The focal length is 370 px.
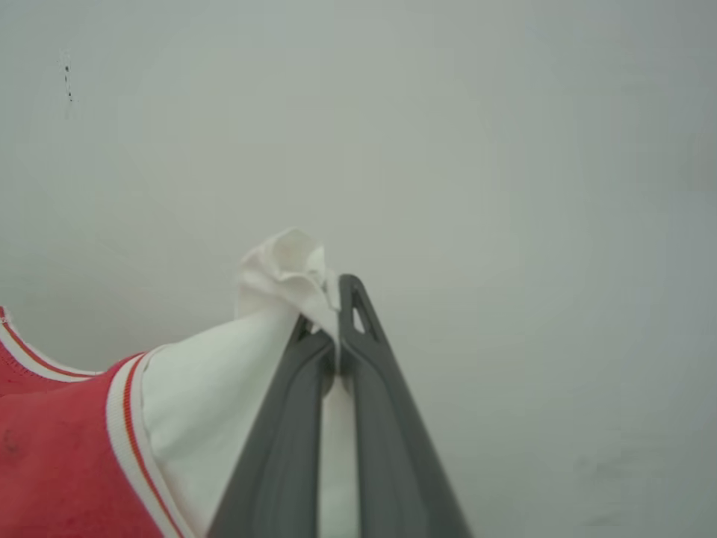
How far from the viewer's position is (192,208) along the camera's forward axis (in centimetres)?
38.4

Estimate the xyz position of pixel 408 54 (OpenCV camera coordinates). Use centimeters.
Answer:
(4.5, -19.6, 33.2)

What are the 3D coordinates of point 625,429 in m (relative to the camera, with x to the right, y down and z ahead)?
(0.331, 0.199, 0.465)

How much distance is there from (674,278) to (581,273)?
10.2cm

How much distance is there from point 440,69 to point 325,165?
0.14 metres

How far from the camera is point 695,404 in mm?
456

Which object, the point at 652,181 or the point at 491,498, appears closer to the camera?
the point at 652,181

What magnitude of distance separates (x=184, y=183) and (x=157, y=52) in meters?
0.14

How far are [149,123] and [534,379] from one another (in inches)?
20.52

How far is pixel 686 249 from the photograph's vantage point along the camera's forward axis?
15.68 inches

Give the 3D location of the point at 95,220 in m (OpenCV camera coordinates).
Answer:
(-0.297, -0.055, 0.386)

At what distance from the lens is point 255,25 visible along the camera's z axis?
0.34 metres

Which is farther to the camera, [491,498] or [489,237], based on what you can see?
[491,498]

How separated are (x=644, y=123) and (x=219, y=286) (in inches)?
17.37

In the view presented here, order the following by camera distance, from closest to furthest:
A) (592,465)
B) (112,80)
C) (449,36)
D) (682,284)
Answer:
1. (449,36)
2. (112,80)
3. (682,284)
4. (592,465)

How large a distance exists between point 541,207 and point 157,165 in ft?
1.33

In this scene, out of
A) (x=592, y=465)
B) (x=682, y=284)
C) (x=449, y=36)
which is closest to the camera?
(x=449, y=36)

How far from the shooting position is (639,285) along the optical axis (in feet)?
1.35

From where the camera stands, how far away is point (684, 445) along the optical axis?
0.47 m

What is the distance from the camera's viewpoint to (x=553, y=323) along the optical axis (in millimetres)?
426

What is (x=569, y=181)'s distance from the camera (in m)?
0.36

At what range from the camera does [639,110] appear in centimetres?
31.9

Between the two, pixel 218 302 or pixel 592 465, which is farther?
pixel 592 465
